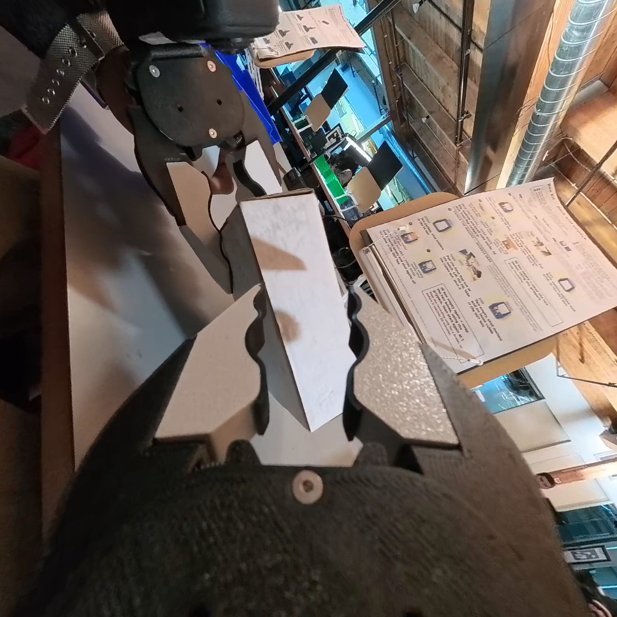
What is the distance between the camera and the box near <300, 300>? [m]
0.167 metres.

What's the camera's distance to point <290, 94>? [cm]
147.2 centimetres.

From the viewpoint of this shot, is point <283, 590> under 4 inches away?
Yep.

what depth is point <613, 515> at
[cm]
473.1 centimetres.

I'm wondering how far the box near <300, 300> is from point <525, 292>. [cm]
45.0 centimetres.

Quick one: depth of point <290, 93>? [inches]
57.9 inches.

